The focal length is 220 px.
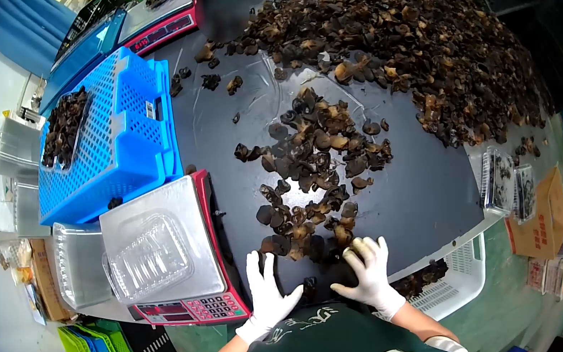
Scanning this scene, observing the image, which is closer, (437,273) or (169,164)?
(169,164)

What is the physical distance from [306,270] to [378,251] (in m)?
0.154

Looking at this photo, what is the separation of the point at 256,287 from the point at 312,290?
0.114 meters

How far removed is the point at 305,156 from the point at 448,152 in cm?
35.5

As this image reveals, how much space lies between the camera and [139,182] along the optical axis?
44.4cm

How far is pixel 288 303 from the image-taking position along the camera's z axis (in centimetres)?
36.0

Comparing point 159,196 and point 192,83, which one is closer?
point 159,196

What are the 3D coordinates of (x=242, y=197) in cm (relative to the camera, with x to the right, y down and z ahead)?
(-8.3, 4.6, 45.7)

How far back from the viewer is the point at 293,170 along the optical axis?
0.438 m

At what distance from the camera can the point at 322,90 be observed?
0.476 m

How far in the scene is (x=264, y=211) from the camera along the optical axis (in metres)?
0.443

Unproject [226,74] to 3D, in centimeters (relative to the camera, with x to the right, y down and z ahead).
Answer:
(-14.4, -26.4, 51.9)

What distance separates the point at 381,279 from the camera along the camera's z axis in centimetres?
35.7

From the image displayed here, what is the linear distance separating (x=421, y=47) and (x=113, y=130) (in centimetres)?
71.7

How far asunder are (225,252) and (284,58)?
1.508ft

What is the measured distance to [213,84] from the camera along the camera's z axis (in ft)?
1.648

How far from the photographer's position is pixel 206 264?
34.3 cm

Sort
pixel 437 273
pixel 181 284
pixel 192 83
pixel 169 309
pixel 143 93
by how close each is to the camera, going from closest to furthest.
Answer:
pixel 181 284 → pixel 169 309 → pixel 143 93 → pixel 192 83 → pixel 437 273

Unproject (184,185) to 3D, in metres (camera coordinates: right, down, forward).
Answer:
(-0.175, 0.016, 0.369)

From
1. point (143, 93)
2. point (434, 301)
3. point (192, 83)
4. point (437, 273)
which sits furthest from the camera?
point (437, 273)

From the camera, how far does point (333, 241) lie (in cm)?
41.6

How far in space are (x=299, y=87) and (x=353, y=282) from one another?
445mm
